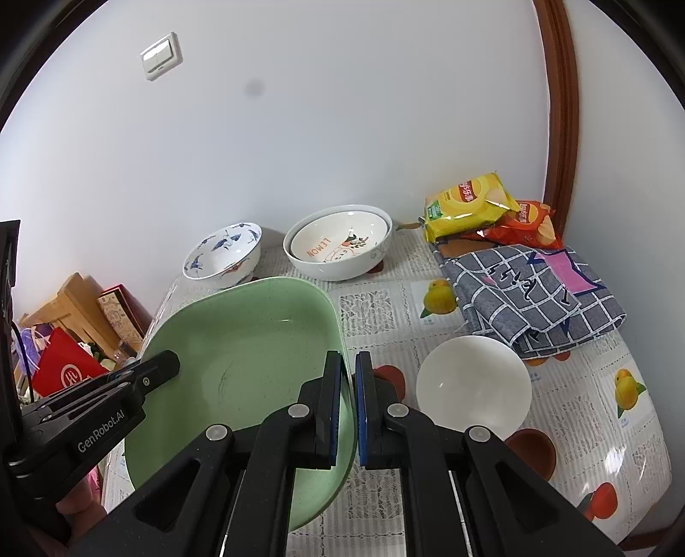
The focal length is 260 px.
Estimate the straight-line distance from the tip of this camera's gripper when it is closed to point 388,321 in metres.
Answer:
0.25

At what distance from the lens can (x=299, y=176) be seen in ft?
1.62

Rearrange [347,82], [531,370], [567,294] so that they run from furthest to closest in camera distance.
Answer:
[347,82] → [567,294] → [531,370]

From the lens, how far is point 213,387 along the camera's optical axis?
146 mm

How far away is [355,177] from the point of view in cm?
49.9

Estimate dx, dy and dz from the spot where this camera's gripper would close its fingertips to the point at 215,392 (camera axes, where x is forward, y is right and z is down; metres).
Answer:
(0.015, -0.085, 0.027)

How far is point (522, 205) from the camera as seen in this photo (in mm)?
414

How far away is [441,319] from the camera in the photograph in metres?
0.36

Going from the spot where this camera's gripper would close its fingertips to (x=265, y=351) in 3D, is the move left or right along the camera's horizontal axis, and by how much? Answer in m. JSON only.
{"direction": "left", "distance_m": 0.052}

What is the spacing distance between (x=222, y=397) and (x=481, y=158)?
0.60 metres

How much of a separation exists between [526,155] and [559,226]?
0.673 ft

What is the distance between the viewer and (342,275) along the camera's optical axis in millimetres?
425

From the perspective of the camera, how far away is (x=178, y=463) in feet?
0.15

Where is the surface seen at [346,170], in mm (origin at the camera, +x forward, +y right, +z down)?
(488, -2, -243)

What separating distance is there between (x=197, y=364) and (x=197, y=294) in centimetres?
43.3

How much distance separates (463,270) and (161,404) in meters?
0.38

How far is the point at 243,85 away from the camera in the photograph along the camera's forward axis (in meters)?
0.35

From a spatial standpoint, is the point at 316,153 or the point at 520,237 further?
the point at 316,153

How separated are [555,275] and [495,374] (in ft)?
0.68

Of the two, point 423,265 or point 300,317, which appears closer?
point 300,317

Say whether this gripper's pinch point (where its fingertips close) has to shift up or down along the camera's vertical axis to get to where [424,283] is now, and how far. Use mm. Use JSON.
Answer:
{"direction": "up", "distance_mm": 50}

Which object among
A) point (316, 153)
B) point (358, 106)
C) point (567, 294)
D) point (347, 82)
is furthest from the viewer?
point (316, 153)

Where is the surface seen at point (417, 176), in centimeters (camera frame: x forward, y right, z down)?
(49.7, 14.3, -24.0)

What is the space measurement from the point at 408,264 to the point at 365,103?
0.31 metres

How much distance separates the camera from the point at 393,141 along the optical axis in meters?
0.45

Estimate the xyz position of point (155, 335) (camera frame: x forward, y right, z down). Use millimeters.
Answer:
(146, -133, 30)

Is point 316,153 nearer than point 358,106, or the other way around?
point 358,106
